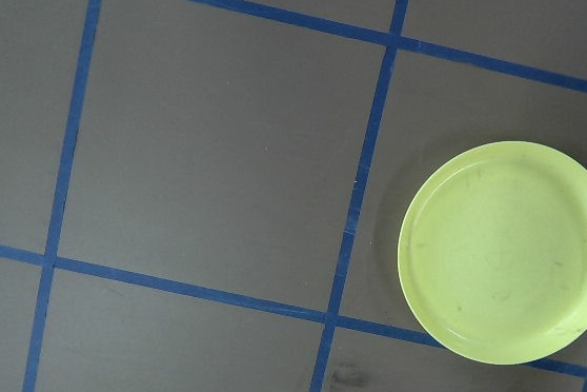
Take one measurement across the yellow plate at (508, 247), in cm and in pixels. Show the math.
True span ≈ 18.5 cm
Edge pixels: (508, 141), (508, 363)
Apparent span = 363 - 141 = 222 px
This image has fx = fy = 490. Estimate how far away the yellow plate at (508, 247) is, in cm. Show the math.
Distance from the camera = focal length · true span / apparent span = 490 · 18.5 / 222 = 40.8 cm
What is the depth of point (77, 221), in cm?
40.7
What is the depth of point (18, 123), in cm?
39.7
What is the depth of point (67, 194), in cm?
40.4
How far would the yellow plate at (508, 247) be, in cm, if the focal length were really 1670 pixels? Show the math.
Distance from the camera = focal length · true span / apparent span = 1670 · 18.5 / 222 = 139.2 cm
